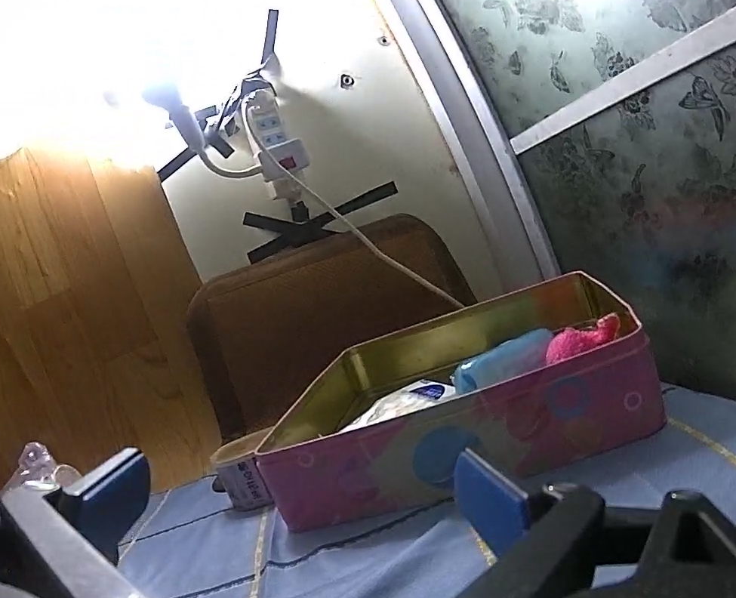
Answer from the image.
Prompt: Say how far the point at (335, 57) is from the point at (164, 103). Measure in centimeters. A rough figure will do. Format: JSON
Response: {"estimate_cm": 27}

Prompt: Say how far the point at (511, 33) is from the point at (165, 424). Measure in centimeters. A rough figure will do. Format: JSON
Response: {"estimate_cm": 67}

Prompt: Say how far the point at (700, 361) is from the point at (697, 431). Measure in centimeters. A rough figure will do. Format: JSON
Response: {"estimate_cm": 25}

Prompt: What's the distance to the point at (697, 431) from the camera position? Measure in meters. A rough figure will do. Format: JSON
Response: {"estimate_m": 0.31}

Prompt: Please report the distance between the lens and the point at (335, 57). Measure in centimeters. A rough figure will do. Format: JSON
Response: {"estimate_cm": 78}

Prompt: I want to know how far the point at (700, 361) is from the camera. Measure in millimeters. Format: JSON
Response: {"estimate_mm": 514}

